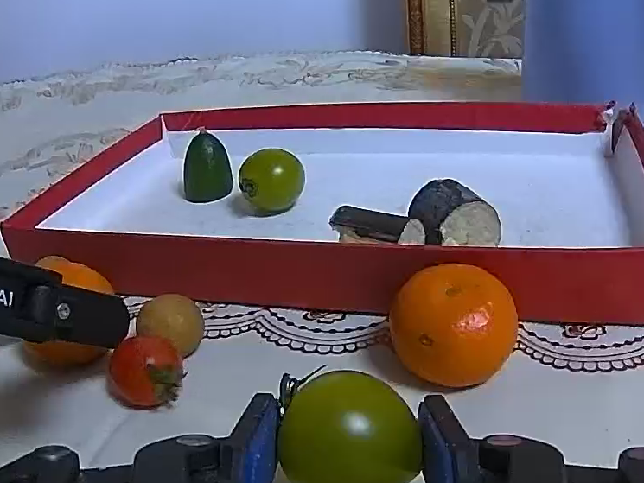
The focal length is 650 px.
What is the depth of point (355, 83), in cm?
61.0
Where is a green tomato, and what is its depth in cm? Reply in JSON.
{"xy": [347, 434], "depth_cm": 12.8}
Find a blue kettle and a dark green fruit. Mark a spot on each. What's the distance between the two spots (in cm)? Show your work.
Blue kettle: at (626, 4), depth ~ 38.5 cm
Dark green fruit: at (208, 181), depth ~ 37.0 cm
Offset in the image plane ~ 29.7 cm
Depth offset = 38.5 - 37.0 = 1.5 cm
Total distance = sqrt(offset in the image plane**2 + depth offset**2) = sqrt(29.7**2 + 1.5**2) = 29.7 cm
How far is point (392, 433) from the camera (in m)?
0.130
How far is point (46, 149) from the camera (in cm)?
52.4
